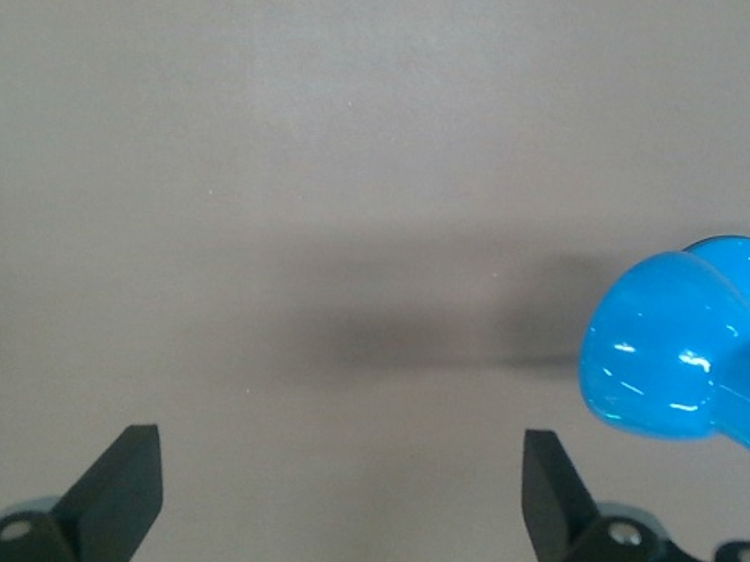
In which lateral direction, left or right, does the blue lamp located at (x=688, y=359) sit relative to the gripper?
right

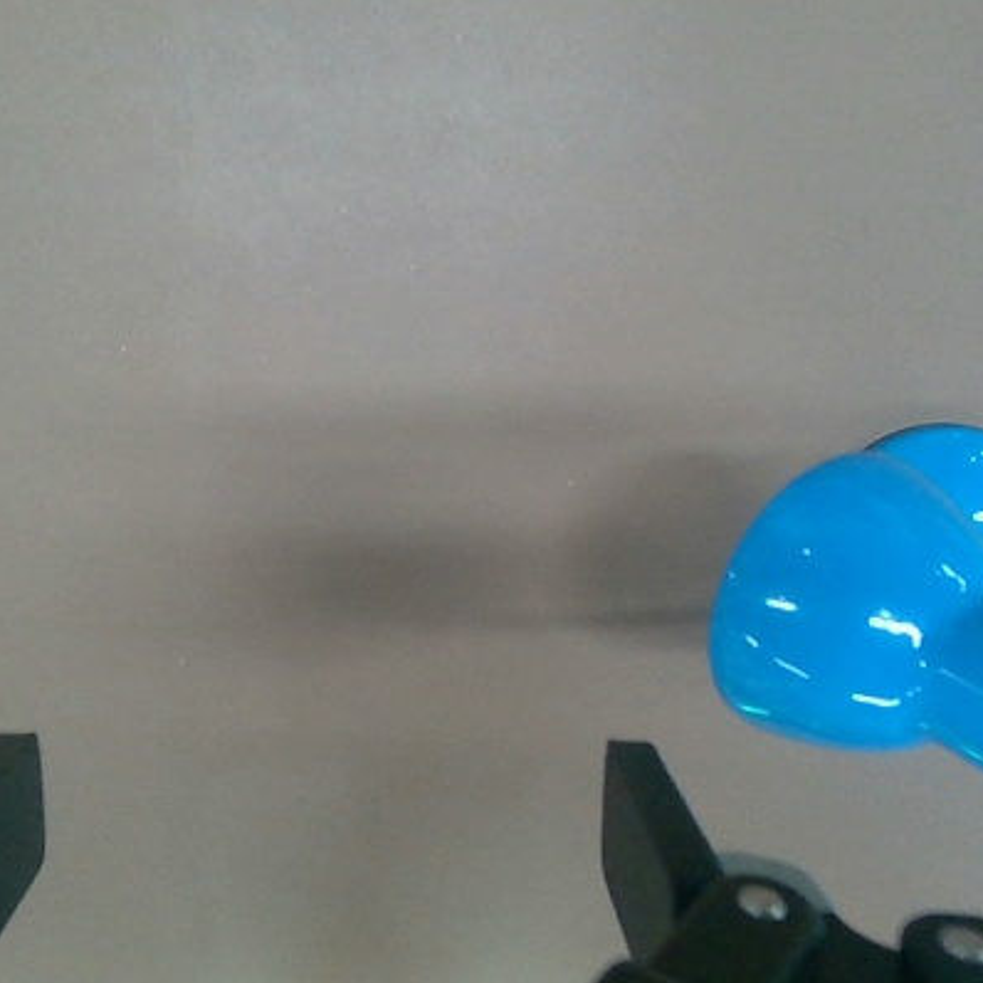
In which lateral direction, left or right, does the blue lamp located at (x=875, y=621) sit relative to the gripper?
right

